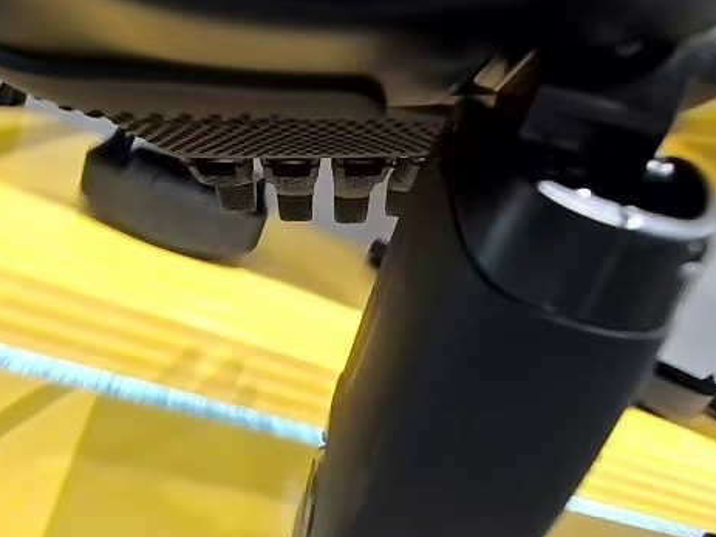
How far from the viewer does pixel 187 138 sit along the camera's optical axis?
80 millimetres

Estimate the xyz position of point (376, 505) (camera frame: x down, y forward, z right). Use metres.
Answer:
(0.041, 0.082, 0.003)

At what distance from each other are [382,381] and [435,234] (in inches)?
1.01

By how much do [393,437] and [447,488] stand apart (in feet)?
0.039

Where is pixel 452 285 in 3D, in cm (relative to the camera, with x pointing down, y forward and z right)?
(0.2, 6.4, 1.2)

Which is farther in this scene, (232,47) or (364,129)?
(364,129)

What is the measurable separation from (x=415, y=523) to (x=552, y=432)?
30 millimetres

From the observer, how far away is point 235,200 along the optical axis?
14.3 centimetres

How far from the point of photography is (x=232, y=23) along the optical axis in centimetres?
4.7

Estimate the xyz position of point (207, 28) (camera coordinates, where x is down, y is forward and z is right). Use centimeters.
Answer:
(-2.5, 4.8, -1.6)

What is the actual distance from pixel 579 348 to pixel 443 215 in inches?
0.94

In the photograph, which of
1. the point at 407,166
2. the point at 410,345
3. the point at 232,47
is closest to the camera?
the point at 232,47

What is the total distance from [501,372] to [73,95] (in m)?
0.068

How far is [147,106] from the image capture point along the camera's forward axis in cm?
6.3

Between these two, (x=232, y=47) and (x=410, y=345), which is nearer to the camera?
(x=232, y=47)

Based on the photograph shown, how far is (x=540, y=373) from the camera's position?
6.4 cm

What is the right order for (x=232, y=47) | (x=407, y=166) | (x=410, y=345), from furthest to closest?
(x=407, y=166)
(x=410, y=345)
(x=232, y=47)

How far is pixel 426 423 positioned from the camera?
0.236 feet

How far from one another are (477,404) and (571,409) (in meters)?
0.012

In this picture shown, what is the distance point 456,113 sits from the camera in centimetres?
6.5

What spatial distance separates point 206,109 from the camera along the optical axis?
0.207ft

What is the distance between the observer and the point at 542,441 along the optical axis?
0.226 ft
